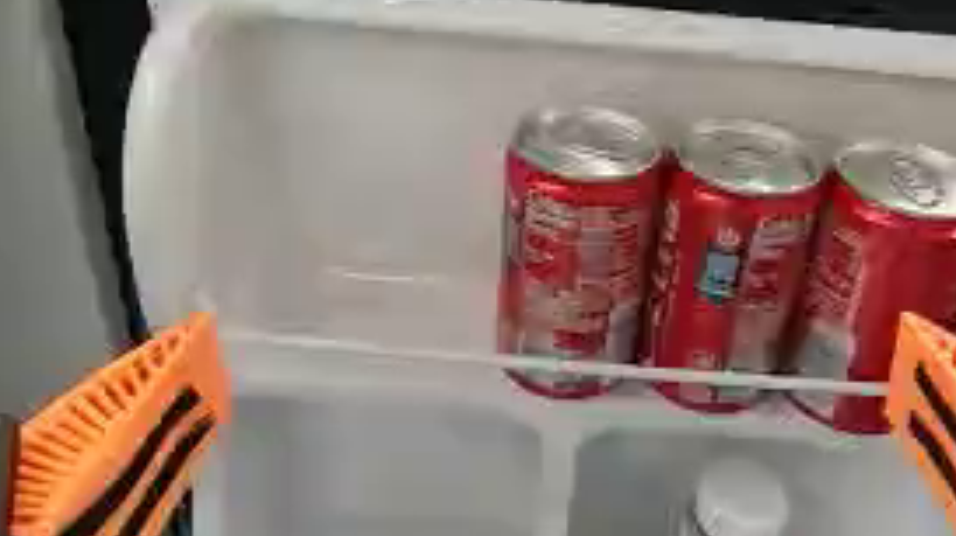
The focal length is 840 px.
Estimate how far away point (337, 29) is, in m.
0.310
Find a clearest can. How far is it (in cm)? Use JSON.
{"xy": [583, 169], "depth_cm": 28.4}
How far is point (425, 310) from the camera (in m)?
0.355
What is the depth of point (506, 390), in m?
0.324
